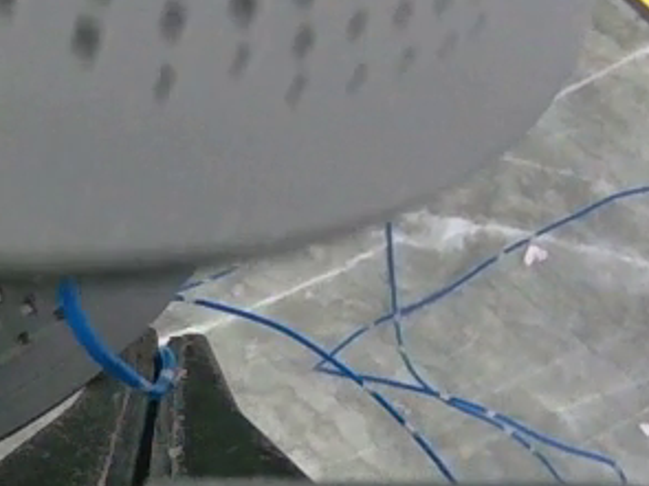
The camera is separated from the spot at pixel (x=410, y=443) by 35.4 cm.
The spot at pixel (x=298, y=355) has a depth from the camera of 35.3 cm.
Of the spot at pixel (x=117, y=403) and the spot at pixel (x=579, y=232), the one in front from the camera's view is the spot at pixel (x=117, y=403).
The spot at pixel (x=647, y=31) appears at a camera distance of 42.3 cm.
